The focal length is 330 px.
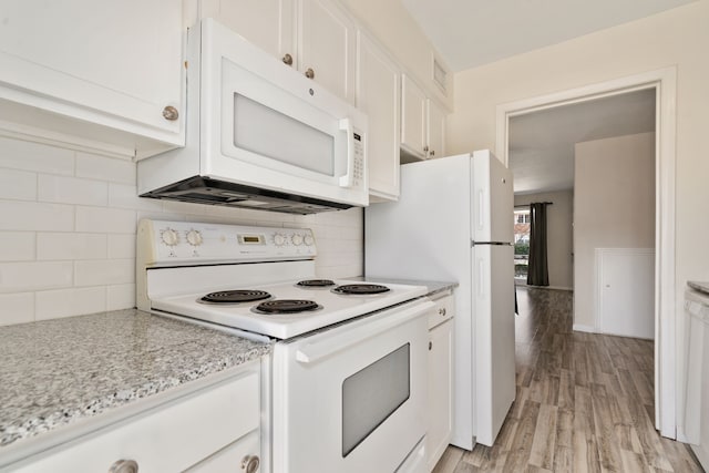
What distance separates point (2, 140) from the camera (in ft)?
2.85

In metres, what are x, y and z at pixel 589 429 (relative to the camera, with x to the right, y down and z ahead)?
(1.41, 1.16, 2.01)

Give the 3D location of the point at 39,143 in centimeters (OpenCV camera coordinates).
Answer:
(-87, -26, 92)

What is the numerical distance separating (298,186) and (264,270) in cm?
49

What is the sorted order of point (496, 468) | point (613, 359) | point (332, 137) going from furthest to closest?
point (613, 359) → point (496, 468) → point (332, 137)

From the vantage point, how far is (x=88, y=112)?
30.3 inches

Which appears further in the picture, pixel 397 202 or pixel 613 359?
pixel 613 359

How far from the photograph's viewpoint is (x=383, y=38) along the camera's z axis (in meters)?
1.81

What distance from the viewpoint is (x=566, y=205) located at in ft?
26.1

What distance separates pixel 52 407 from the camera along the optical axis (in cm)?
44

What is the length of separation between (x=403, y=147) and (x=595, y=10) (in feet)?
4.79

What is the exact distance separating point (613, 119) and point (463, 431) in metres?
3.61

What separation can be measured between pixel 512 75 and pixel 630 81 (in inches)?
29.2

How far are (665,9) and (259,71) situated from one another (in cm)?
256

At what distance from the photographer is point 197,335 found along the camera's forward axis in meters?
0.80

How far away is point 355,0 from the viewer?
62.2 inches

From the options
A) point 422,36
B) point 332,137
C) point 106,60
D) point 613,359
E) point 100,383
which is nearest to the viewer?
point 100,383

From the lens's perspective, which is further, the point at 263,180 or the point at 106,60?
the point at 263,180

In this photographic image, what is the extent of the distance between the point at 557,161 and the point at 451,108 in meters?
3.58

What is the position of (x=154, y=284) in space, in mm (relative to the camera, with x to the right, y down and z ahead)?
(-643, 153, 1076)

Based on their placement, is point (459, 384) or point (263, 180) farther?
point (459, 384)

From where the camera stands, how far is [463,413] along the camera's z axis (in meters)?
1.81

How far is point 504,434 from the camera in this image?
1.95m
